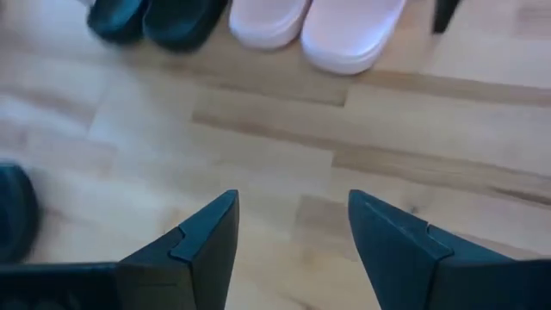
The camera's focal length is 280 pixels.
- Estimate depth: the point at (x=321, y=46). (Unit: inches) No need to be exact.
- approximately 10 inches
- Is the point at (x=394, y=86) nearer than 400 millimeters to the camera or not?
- yes
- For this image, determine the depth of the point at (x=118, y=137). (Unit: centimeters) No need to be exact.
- approximately 32 centimeters
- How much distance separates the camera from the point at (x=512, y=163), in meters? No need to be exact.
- approximately 0.22 meters
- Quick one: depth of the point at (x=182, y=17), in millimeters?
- approximately 304 millimeters
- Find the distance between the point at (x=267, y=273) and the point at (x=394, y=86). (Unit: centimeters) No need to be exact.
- approximately 21 centimeters
